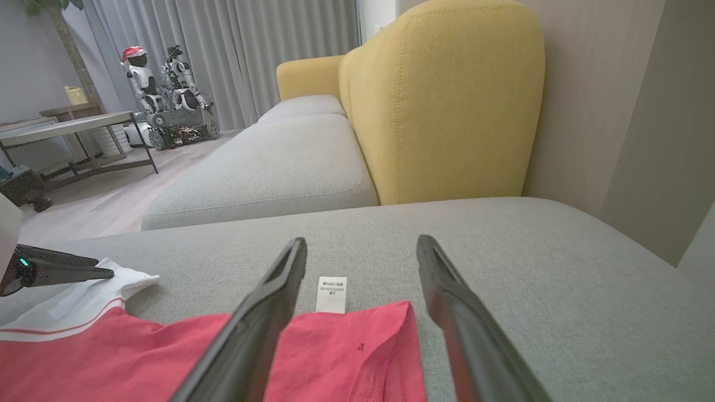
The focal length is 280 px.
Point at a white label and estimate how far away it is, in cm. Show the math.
Position in the image: (331, 293)
Edges: (330, 312), (332, 277)
Size in the image = √((332 − 330)² + (312 − 277)²) = 35 px
Actual size ≈ 3.0 cm
Distance = focal length × actual size ÷ size in the image = 280 × 3.0 ÷ 35 = 24.0 cm
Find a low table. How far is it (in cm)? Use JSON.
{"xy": [73, 125], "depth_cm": 164.7}
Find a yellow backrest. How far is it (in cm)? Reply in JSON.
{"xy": [446, 100], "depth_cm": 48.7}
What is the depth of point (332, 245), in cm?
34.4
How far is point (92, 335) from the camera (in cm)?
23.2
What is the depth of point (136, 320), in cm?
23.3
